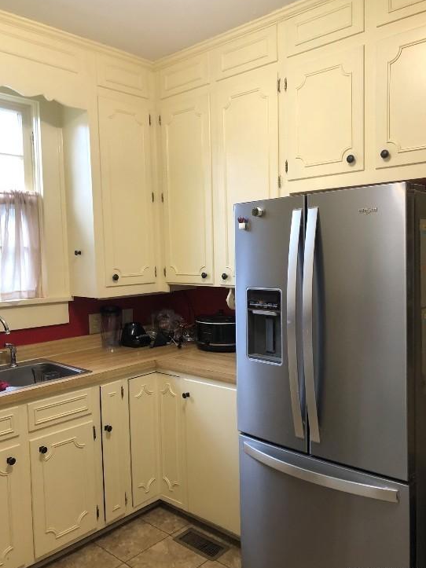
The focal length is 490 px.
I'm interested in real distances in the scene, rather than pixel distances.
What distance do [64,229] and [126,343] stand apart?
0.76 m

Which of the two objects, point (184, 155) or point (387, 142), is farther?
point (184, 155)

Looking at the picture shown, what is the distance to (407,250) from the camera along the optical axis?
1526 mm

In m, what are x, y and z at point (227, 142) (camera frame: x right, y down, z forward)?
(0.08, -0.74, 2.58)

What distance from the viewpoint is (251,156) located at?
8.10 feet

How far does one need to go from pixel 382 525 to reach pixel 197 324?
1.46 metres

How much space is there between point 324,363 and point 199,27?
5.85 ft

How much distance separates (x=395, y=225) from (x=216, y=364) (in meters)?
1.23

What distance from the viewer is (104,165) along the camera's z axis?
2701 mm

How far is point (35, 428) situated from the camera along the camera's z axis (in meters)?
2.14

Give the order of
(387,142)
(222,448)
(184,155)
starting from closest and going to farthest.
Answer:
(387,142) < (222,448) < (184,155)

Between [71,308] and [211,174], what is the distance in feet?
3.72

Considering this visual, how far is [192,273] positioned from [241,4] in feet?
4.45

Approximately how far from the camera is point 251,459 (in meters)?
2.01

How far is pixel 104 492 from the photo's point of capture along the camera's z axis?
241 centimetres

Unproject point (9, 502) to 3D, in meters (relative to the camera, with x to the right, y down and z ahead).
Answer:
(-0.85, 0.92, 2.04)

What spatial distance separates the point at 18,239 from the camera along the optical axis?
2648 millimetres

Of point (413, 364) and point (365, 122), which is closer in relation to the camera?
point (413, 364)

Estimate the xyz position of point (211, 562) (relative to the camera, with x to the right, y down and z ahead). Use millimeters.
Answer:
(-9, 1286, 2250)

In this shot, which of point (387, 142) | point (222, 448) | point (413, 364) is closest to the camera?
point (413, 364)

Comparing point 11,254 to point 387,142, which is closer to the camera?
point 387,142

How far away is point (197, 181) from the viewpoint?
2750mm

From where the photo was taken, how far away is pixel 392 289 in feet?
5.09
